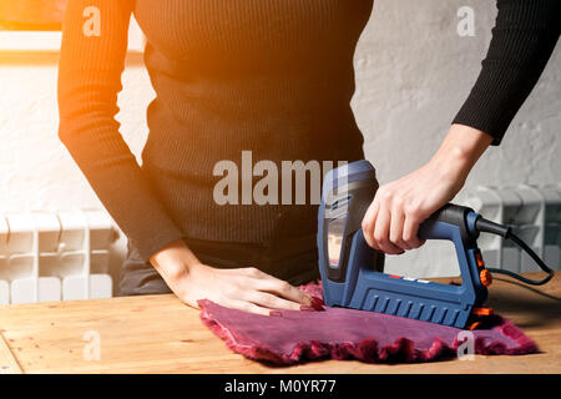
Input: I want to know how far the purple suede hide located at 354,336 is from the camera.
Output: It's roughly 1.148 meters from the lens.
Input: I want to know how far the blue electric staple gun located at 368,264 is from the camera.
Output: It's roughly 1.272 meters from the lens.
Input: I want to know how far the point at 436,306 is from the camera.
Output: It's roughly 1.205 meters from the lens.
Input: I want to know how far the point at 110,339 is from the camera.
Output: It's roughly 1.167 meters from the lens.
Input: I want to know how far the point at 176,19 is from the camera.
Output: It's roughly 1.324 meters from the lens.
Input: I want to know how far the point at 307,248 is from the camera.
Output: It's roughly 1.417 meters from the lens.
